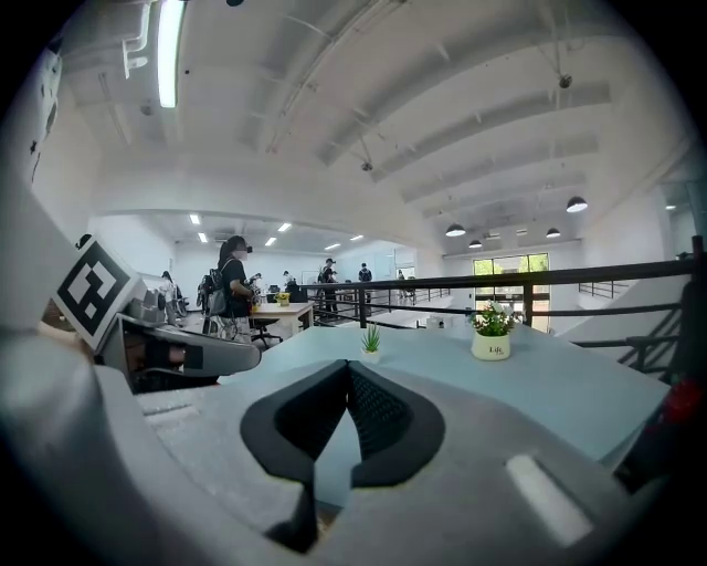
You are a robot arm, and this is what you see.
From where the picture was taken, the surface at (328, 185) is about 3.20 meters away.
Out of the surface at (324, 338) and the surface at (377, 196), closest to the camera is the surface at (324, 338).
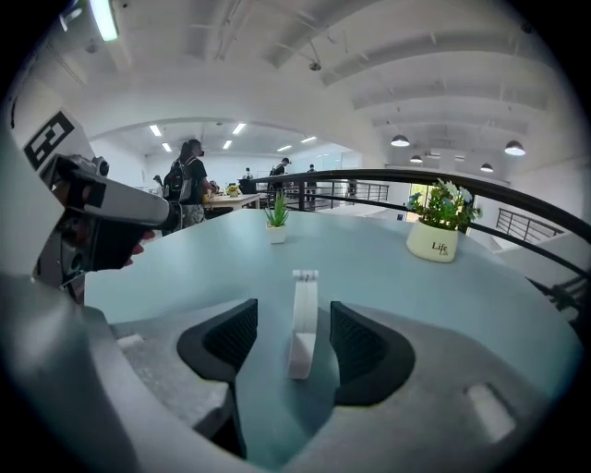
From where the picture was taken, the surface at (402, 199) is about 4.98 meters away.
Out of the surface at (251, 115) and the surface at (340, 297), closest to the camera is the surface at (340, 297).
